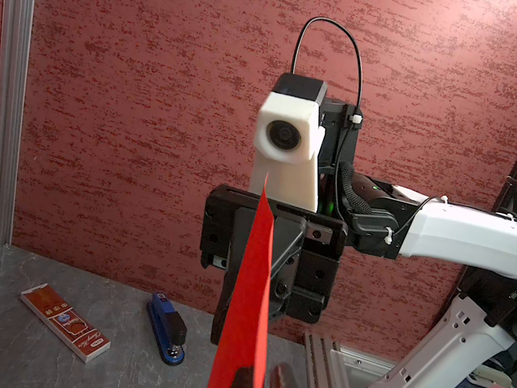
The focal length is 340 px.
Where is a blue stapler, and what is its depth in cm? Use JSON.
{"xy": [169, 328], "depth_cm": 62.5}
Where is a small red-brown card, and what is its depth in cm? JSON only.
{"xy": [45, 303], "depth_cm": 63.1}
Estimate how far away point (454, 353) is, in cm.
41.7
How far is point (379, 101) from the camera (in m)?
0.667
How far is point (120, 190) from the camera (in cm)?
73.5
